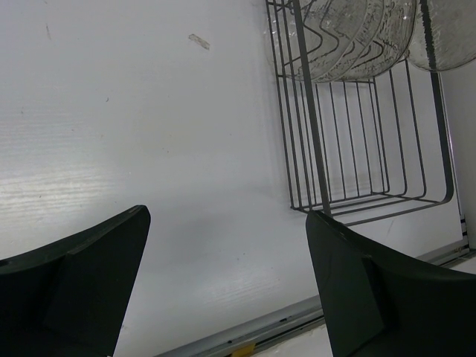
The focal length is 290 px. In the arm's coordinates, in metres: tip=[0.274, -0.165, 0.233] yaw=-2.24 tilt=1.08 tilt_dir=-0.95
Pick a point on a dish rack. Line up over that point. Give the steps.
Dish rack: pixel (361, 160)
Where the gripper would land: (148, 215)
Gap right in the image ≈ 0.349 m
Gap up in the image ≈ 0.099 m
Image right, in the arm's axes = (cos(yaw), sin(yaw)) = (cos(-2.24), sin(-2.24)) = (-0.620, -0.784)
Image up, in the arm's axes = (-sin(yaw), cos(yaw)) = (0.784, -0.620)
Move = gap right · image right + gap up · image up = 0.349 · (-0.620, -0.784) + 0.099 · (0.784, -0.620) = (-0.139, -0.335) m
New position = tip + move = (0.274, -0.165) + (-0.139, -0.335) = (0.135, -0.500) m
Length of the move = √((-0.139)² + (-0.335)²) = 0.363 m
Lined up to begin with (within 0.02 m)? 0.363 ≥ 0.02, so no
